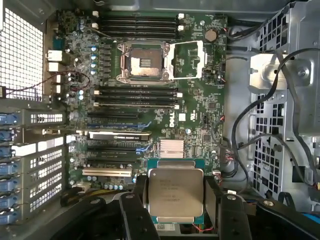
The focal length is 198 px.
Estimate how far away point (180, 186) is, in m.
0.153
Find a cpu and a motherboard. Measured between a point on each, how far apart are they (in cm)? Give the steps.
Cpu: pixel (175, 192), depth ≈ 15.4 cm
Motherboard: pixel (200, 125), depth ≈ 36.0 cm
Gap across the image ≈ 7.8 cm
Depth gap = 36.0 - 15.4 = 20.6 cm
Total distance = √(gap across the image² + depth gap²) = √(7.8² + 20.6²) = 22.0 cm
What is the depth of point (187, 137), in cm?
36.1
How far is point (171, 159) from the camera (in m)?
0.161
